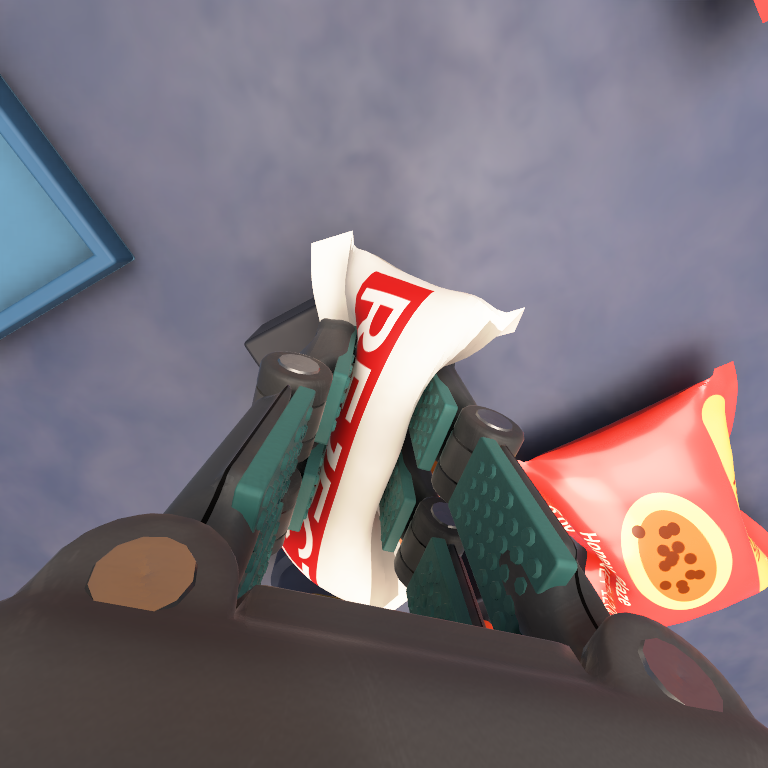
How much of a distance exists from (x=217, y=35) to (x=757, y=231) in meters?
0.289

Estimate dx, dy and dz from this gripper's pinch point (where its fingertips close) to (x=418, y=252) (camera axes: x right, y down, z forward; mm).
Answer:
(24, -83, 83)

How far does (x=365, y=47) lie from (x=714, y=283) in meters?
0.224

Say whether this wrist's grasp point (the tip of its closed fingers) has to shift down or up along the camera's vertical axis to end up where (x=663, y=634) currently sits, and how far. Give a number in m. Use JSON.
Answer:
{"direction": "down", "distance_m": 0.018}

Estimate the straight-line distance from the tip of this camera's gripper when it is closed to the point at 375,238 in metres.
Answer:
0.120

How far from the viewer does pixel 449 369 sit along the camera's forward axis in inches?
4.76

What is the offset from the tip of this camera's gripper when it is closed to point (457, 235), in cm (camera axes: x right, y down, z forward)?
(4.5, -9.2, 8.1)

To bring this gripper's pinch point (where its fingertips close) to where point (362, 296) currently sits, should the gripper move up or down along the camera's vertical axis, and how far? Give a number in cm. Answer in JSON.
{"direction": "up", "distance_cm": 3.8}

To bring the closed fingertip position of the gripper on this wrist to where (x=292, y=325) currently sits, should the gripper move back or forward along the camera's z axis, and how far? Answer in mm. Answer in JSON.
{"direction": "forward", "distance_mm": 61}

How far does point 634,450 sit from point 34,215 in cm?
34.1

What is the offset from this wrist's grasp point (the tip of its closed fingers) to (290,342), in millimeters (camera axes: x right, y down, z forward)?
(-41, -33, 65)

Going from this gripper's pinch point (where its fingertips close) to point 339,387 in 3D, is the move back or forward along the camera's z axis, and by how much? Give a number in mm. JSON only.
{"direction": "back", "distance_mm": 36}

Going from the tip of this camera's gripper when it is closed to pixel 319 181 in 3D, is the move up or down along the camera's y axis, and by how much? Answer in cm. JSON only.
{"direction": "up", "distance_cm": 11.4}

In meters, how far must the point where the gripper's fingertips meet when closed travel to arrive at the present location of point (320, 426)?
0.033

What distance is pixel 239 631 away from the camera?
32 millimetres

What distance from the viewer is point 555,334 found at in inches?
9.17

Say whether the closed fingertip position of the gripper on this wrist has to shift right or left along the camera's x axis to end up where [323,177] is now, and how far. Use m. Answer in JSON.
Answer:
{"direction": "left", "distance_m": 0.025}

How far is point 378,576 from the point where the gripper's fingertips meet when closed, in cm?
5.5

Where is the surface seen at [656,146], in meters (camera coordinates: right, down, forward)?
(0.136, -0.119, 0.196)

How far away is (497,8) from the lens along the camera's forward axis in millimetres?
173
